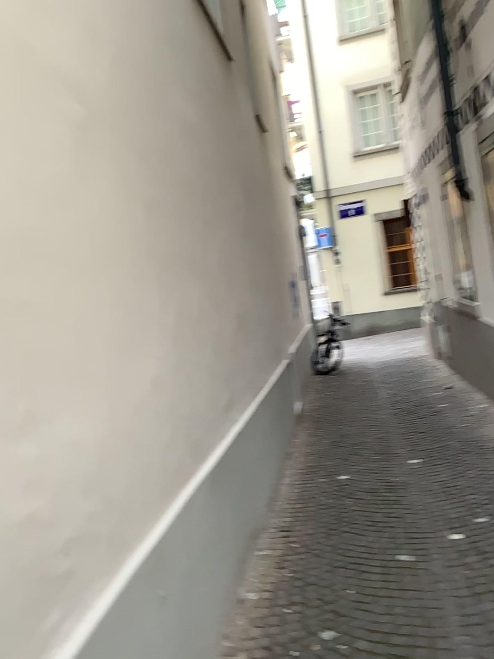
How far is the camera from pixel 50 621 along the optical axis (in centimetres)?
164

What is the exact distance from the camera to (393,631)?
9.72ft

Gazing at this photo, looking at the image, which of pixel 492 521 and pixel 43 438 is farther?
pixel 492 521

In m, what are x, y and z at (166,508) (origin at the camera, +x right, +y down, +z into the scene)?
(-0.30, 0.66, 2.63)

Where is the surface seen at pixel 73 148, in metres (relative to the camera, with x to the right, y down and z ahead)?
(-0.52, -0.55, 2.17)

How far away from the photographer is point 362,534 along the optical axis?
13.6 feet

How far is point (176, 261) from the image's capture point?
3.28 m

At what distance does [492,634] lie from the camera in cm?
283

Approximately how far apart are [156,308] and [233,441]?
1319mm

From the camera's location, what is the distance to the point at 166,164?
129 inches

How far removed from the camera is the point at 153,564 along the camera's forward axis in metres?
2.34

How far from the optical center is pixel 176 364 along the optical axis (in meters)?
3.08

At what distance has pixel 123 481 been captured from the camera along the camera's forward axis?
225 centimetres

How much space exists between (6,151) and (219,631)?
220 centimetres

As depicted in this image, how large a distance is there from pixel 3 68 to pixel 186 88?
90.8 inches

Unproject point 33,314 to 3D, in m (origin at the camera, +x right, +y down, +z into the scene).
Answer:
(-0.54, -0.04, 1.80)

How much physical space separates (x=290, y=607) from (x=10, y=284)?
2.24m

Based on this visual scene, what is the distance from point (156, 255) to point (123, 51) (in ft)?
2.61

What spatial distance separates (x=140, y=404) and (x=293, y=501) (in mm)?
2610
